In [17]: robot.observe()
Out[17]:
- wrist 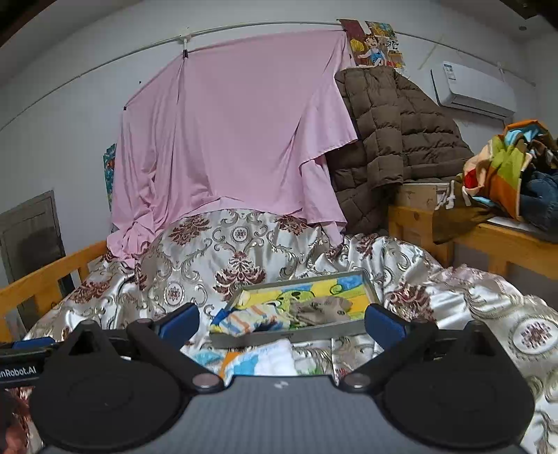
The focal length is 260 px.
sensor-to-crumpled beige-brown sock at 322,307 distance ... 51.0 cm
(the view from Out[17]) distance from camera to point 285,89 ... 116.7 cm
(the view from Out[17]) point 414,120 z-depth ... 80.6 cm
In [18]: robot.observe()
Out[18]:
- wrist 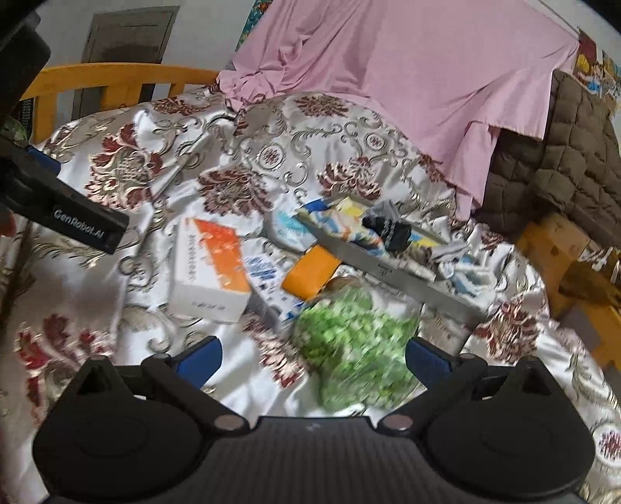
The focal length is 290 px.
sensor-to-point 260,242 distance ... 42.5 cm
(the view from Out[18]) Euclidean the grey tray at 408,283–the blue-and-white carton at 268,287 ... 22.2 cm
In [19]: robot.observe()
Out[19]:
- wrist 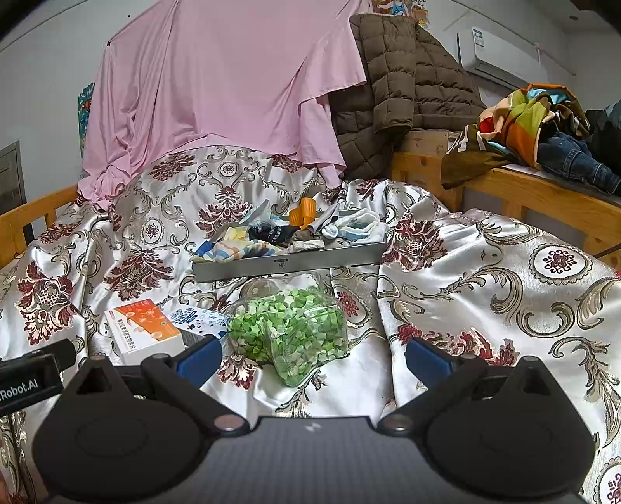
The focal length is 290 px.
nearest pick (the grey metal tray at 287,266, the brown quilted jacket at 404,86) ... the grey metal tray
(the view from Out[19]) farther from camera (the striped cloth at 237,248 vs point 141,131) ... point 141,131
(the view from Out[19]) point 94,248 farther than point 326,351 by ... 13.4 cm
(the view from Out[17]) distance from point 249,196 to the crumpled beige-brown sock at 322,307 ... 80.5 cm
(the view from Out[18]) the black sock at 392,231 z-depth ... 48.1 cm
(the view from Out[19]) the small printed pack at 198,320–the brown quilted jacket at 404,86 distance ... 81.4 cm
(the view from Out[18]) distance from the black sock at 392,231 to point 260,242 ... 22.3 cm
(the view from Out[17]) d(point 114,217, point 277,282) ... 101.5 cm
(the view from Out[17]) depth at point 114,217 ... 117.0 cm
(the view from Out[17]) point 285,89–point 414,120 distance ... 68.5 cm
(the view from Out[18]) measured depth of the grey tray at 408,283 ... 43.2 cm
